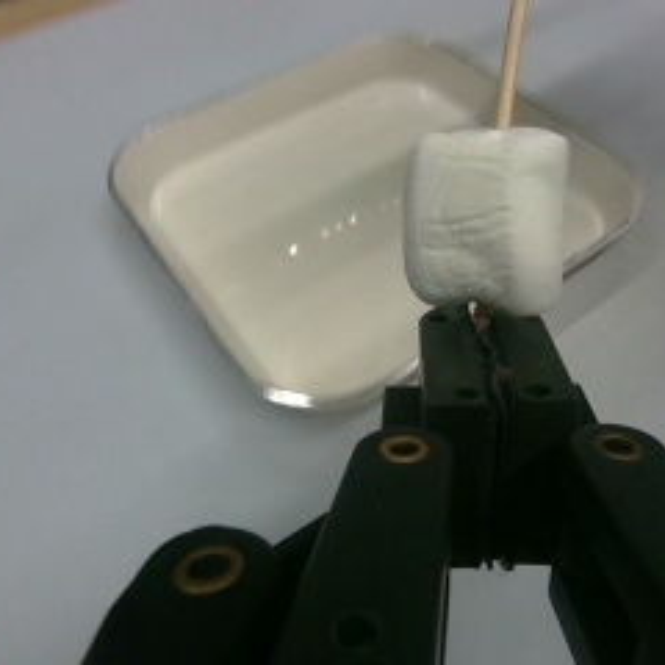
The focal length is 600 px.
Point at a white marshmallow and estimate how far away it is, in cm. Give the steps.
Pixel: (486, 181)
Edges: (480, 301), (488, 132)
Size in the image = sqrt((488 - 480)**2 + (301 - 132)**2) = 169 px
Actual size ~ 2.6 cm
Distance = focal length * actual size / size in the image = 600 * 2.6 / 169 = 9.2 cm
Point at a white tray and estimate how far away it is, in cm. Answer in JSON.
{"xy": [256, 184], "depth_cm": 23.7}
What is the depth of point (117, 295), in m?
0.21
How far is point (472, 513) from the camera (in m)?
0.08
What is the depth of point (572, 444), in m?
0.07
